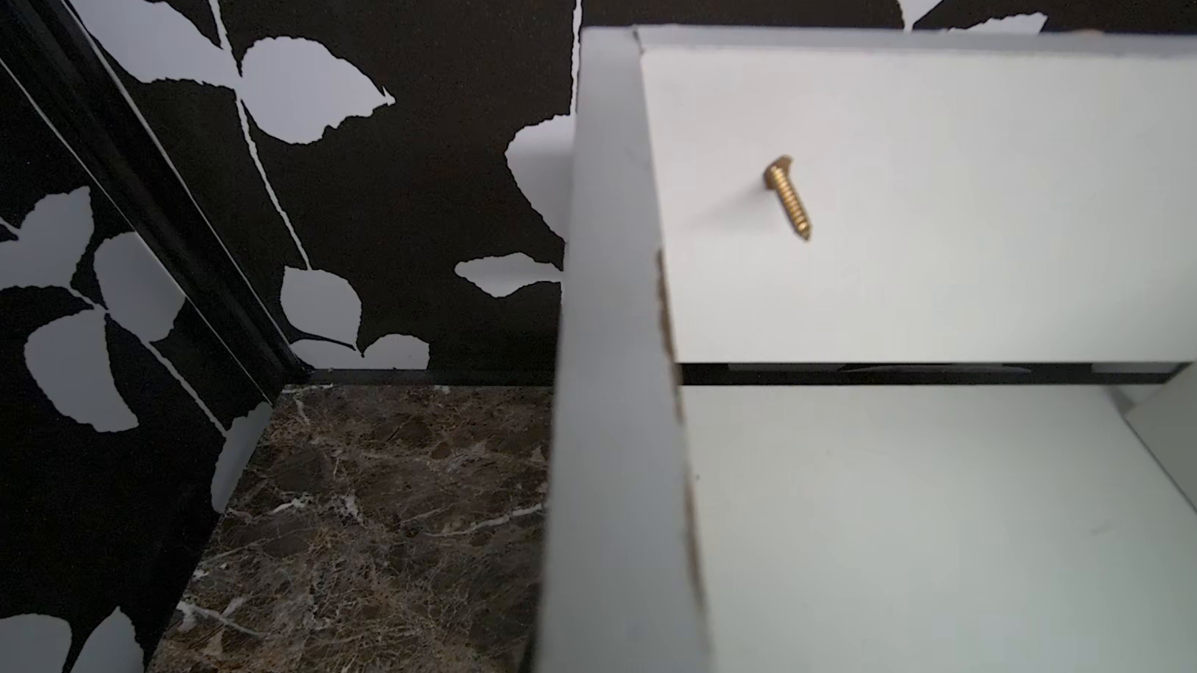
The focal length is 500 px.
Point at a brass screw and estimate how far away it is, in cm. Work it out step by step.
Pixel: (790, 198)
Endpoints: (774, 160), (797, 236)
Size in the image = sqrt((797 - 774)^2 + (236 - 160)^2) = 79 px
Actual size: about 1.6 cm
Depth = focal length * actual size / size in the image = 500 * 1.6 / 79 = 10.1 cm
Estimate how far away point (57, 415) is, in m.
0.314
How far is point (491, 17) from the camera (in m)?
0.295
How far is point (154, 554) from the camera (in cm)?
38.2
